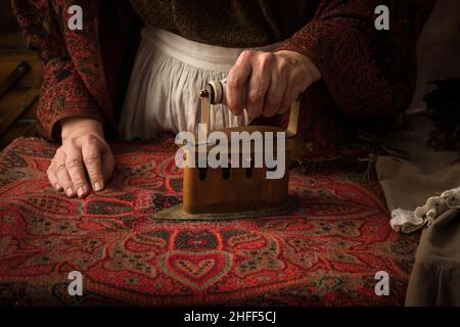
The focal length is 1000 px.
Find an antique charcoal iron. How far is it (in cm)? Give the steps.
Pixel: (234, 179)
Opposite edges: (196, 220), (296, 101)
Apparent span = √((296 − 196)² + (220 − 101)²) = 155 px
Real span ≈ 21.4 cm
Distance = focal length × real span / apparent span = 1000 × 21.4 / 155 = 138.1 cm
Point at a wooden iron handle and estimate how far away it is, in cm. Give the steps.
Pixel: (219, 97)
Opposite edges: (199, 95), (297, 120)
Apparent span = √((297 − 199)² + (120 − 95)²) = 101 px
Real span ≈ 13.5 cm
Distance = focal length × real span / apparent span = 1000 × 13.5 / 101 = 133.7 cm
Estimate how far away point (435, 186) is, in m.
1.437
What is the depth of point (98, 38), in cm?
161.4
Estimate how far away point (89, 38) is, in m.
1.593
